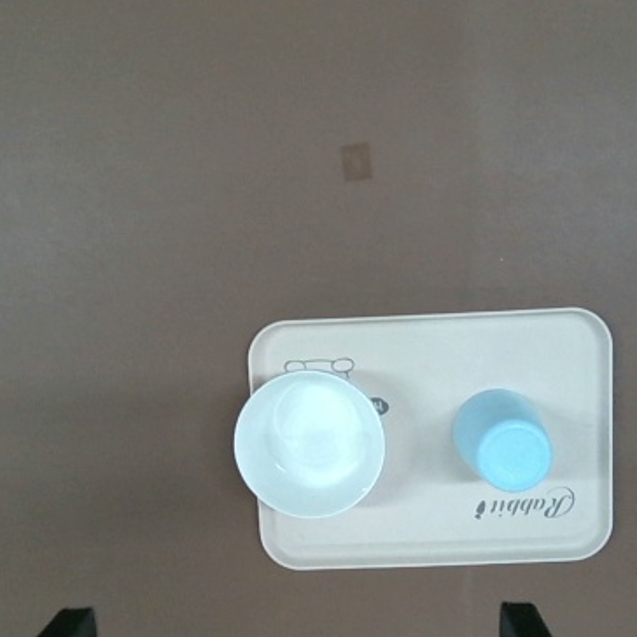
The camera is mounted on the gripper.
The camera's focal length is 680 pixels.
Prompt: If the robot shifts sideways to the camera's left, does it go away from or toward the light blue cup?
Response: Away from.

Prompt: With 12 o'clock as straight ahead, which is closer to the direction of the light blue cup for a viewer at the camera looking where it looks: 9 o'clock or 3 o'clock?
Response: 3 o'clock.

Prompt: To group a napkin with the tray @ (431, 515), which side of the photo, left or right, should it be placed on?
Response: Right.

